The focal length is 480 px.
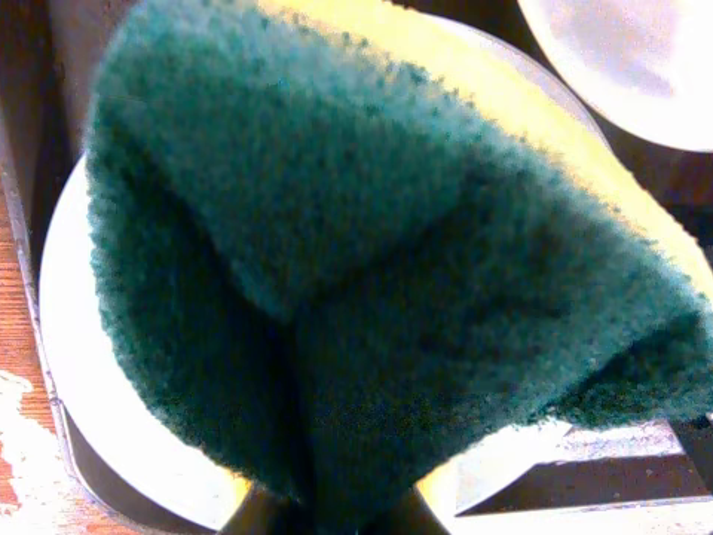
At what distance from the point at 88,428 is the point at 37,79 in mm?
112

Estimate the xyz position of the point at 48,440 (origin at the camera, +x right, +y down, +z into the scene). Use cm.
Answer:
(-11.6, 6.5, 17.5)

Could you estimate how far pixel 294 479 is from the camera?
6.7cm

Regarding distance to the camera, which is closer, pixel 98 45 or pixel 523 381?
pixel 523 381

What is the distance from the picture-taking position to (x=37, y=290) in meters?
0.15

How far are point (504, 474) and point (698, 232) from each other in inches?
4.47

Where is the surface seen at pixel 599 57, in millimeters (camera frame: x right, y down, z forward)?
(74, -64, 149)

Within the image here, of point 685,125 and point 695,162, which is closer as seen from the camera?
point 685,125

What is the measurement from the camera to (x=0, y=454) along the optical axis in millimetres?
174

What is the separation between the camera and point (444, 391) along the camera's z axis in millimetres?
64

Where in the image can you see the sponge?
(382, 268)

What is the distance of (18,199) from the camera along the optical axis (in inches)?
5.60

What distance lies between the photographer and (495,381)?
2.45 inches

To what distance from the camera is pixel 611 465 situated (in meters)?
0.23

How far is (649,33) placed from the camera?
155mm

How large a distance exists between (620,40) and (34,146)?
0.591ft

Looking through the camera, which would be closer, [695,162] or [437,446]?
[437,446]

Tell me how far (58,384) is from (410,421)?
0.14 m
